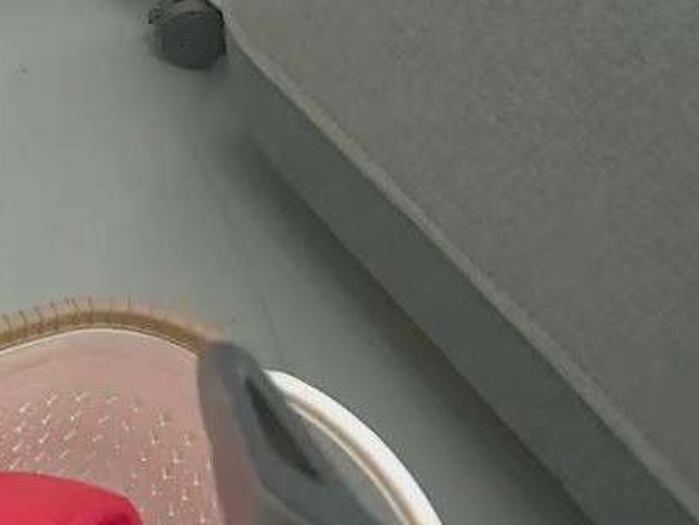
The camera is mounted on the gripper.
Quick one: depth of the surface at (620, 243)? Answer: 38.2 cm
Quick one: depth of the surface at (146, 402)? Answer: 32.7 cm
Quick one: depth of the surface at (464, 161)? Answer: 42.1 cm
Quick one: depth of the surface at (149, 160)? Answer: 57.9 cm
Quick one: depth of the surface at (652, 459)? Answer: 40.4 cm
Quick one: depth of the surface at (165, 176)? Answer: 57.5 cm
